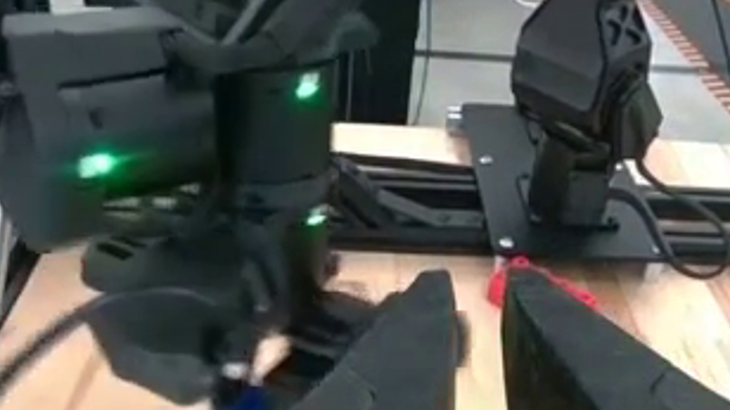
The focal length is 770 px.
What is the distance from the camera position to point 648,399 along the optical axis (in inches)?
2.64

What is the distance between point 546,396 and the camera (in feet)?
0.275

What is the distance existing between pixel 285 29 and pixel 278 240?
8.9 cm

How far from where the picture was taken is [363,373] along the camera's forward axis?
73 millimetres

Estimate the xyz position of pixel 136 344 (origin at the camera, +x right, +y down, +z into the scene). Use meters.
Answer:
(-0.083, 0.051, 0.288)

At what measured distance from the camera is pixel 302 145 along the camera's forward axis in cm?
30.1

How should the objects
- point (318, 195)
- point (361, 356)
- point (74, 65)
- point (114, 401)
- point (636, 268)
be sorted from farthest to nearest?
point (636, 268)
point (114, 401)
point (318, 195)
point (74, 65)
point (361, 356)

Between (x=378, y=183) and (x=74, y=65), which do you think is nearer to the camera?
(x=74, y=65)

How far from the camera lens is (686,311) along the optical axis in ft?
1.659

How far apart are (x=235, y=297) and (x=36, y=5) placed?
258 millimetres

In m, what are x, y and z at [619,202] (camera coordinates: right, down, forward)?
(0.190, -0.002, 0.561)

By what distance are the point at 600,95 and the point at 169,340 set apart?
299mm

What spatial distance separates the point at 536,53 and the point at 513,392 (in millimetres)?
401

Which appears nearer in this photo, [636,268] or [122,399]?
[122,399]

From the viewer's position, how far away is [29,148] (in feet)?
0.811

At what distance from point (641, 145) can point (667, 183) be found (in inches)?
5.78

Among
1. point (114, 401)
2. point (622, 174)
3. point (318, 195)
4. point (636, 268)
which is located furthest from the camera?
point (622, 174)

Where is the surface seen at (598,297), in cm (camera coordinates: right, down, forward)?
(15.9, 6.2, 51.5)

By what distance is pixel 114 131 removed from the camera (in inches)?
10.04

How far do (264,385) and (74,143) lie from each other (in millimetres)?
145

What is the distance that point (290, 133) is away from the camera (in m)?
0.294

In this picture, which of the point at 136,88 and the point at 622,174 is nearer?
the point at 136,88

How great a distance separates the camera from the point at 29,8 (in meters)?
0.445
